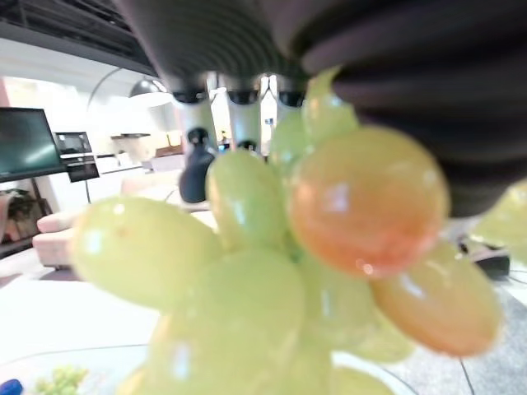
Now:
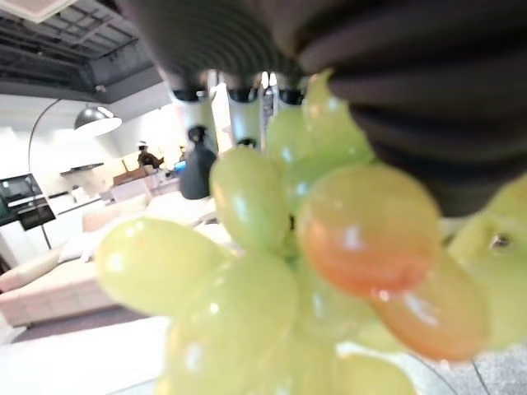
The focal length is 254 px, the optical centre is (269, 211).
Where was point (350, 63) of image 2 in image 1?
on the gripper
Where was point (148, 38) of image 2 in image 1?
on the gripper
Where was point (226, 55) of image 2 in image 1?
on the gripper
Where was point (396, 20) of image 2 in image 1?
on the gripper
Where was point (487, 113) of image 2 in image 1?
on the gripper
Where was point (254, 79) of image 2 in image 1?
on the gripper
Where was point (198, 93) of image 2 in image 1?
on the gripper
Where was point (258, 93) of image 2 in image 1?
on the gripper
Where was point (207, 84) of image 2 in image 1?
on the gripper
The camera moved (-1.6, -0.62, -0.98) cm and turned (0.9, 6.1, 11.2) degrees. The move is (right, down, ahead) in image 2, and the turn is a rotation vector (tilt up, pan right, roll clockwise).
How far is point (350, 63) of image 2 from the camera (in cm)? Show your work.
Match in image 1: it moves with the camera, so can't triangulate
Depth ~ 4.8 cm
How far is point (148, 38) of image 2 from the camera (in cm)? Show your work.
Match in image 1: it moves with the camera, so can't triangulate
Depth ~ 7.1 cm
